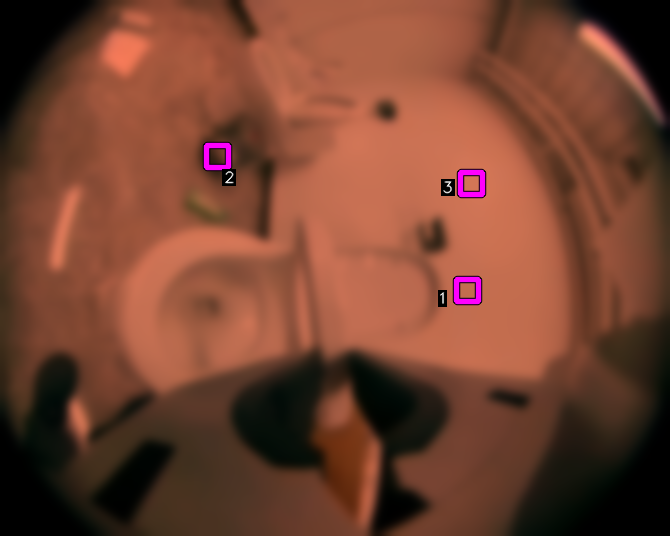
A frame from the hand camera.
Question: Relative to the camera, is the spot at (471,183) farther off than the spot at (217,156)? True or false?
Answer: True

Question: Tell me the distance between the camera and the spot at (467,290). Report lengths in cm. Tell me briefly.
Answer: Looks like 73.2 centimetres.

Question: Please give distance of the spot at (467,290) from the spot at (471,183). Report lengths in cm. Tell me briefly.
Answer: Roughly 71.9 centimetres in a straight line.

